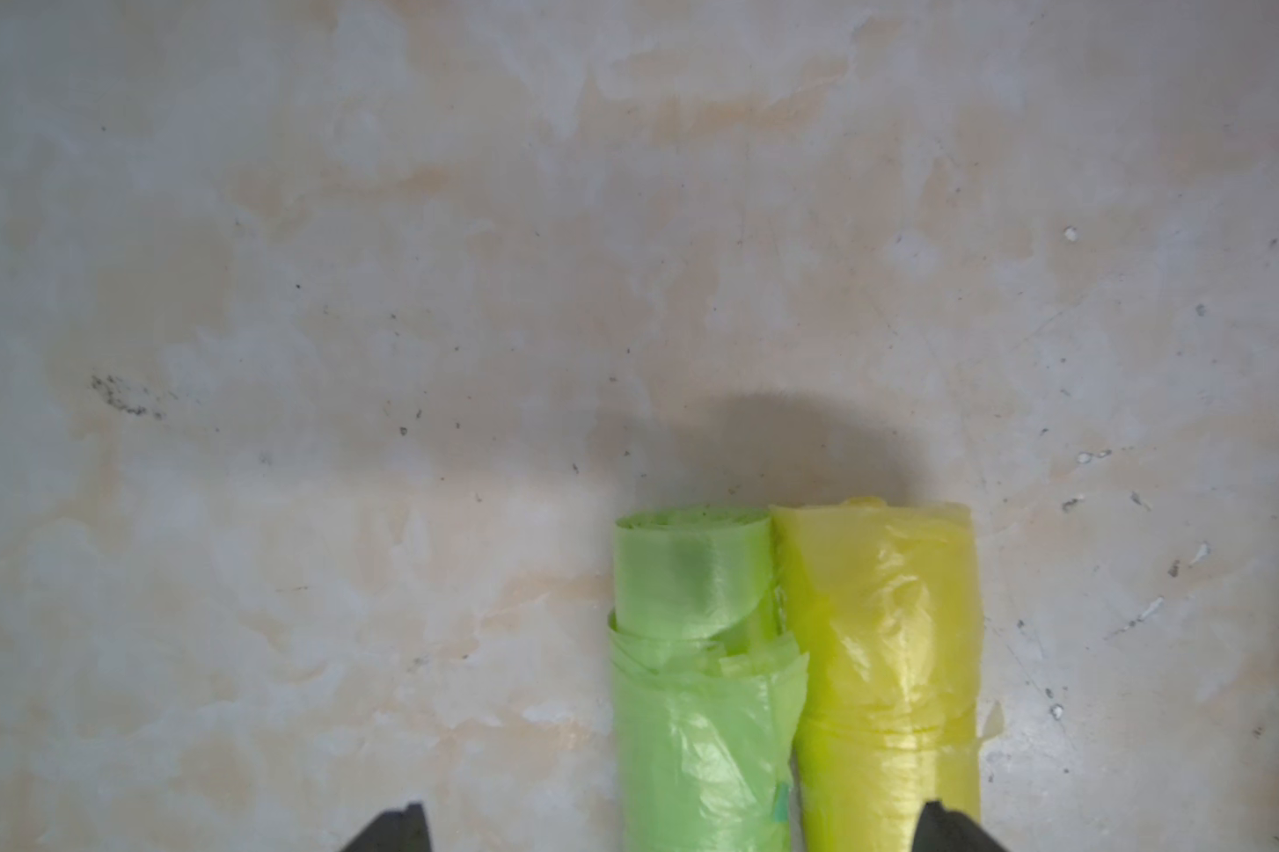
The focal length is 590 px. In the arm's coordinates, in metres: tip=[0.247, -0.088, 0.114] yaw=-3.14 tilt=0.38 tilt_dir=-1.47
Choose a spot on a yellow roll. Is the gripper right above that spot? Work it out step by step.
Yellow roll: pixel (875, 567)
Going straight down, the gripper lands at: (662, 680)
Offset right in the image: about 0.053 m
Offset up in the image: about 0.028 m
Image right, in the arm's axes = (cos(yaw), sin(yaw)) = (cos(-3.14), sin(-3.14)) = (-1.000, -0.002)
Image up, in the arm's axes = (-sin(yaw), cos(yaw)) = (0.002, -1.000)
Move = offset right * image right + offset up * image up = 0.053 * (-1.000, -0.002) + 0.028 * (0.002, -1.000) = (-0.053, -0.028) m
New position = tip + move = (0.247, -0.088) + (-0.053, -0.028) = (0.194, -0.116) m
Length of the move = sqrt((-0.053)^2 + (-0.028)^2) = 0.060 m
Lined up (within 0.02 m)? 0.060 >= 0.02, so no
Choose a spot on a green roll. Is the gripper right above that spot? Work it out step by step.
Green roll: pixel (712, 673)
Going straight down, the gripper lands at: (662, 680)
Offset right in the image: about 0.012 m
Offset up in the image: about 0.003 m
Image right, in the arm's axes = (cos(yaw), sin(yaw)) = (cos(-3.14), sin(-3.14)) = (-1.000, -0.002)
Image up, in the arm's axes = (-sin(yaw), cos(yaw)) = (0.002, -1.000)
Move = offset right * image right + offset up * image up = 0.012 * (-1.000, -0.002) + 0.003 * (0.002, -1.000) = (-0.012, -0.003) m
New position = tip + move = (0.247, -0.088) + (-0.012, -0.003) = (0.235, -0.091) m
Length of the move = sqrt((-0.012)^2 + (-0.003)^2) = 0.012 m
Lined up (within 0.02 m)? 0.012 < 0.02, so yes
